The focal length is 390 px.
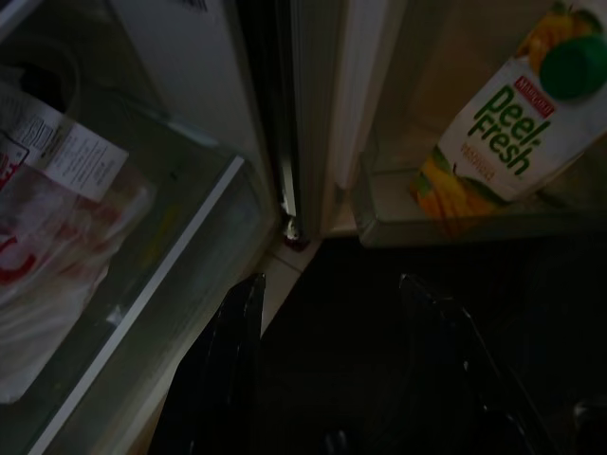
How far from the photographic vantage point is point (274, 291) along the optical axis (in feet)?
2.320

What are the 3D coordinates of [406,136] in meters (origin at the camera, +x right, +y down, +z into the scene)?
(0.101, -0.093, 0.395)

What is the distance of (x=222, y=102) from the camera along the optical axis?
336mm

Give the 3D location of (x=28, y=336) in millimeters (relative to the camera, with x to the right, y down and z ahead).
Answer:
(-213, 84, 295)

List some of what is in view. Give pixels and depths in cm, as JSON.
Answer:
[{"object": "juice carton", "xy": [506, 118], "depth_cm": 22.2}]

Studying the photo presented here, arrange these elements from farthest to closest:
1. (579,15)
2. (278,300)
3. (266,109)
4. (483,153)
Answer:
1. (278,300)
2. (266,109)
3. (483,153)
4. (579,15)

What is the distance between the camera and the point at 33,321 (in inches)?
11.56

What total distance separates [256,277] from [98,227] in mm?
280

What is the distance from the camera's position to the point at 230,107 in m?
0.334

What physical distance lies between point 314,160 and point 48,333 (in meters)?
0.260

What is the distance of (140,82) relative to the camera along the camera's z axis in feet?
1.290

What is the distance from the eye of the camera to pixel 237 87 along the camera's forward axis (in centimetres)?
29.6

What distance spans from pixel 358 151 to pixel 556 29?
14.9 cm

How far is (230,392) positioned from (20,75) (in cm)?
36.1

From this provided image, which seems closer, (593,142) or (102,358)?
(593,142)

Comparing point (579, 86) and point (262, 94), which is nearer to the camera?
point (579, 86)

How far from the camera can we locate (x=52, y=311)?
0.968 ft

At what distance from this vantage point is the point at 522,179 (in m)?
0.231
